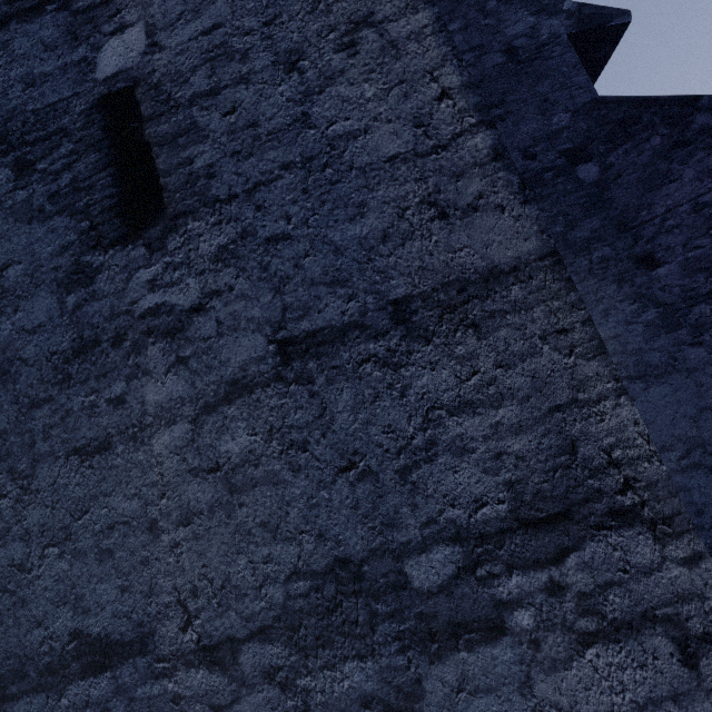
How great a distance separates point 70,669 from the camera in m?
1.49

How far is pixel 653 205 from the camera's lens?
3525 millimetres

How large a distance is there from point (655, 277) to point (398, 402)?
371cm

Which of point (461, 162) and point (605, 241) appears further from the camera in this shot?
point (605, 241)

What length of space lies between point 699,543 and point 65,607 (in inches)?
98.4

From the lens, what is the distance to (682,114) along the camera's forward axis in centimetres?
331

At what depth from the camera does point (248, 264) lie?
64.1 inches

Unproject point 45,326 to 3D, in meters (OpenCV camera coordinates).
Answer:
(-1.52, -0.14, 1.74)

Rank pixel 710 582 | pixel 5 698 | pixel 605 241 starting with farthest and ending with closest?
pixel 605 241, pixel 5 698, pixel 710 582

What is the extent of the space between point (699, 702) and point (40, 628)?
252 centimetres

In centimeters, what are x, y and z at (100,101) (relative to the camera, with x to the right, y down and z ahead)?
(-135, -134, 188)

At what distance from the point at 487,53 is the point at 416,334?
4.65m

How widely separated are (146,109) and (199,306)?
44.0 inches

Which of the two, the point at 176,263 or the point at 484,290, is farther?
the point at 176,263

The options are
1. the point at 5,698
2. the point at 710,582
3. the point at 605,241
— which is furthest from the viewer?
the point at 605,241

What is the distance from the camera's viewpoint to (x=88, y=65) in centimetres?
193

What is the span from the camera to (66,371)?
1.69m

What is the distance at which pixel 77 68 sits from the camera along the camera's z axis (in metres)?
1.93

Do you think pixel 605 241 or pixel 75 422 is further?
pixel 605 241

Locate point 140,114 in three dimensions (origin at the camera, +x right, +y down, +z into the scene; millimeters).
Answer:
(-1108, -1245, 1832)

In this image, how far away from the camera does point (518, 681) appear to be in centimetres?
126

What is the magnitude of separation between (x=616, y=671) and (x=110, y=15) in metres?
3.78

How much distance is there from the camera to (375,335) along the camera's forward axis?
1500mm
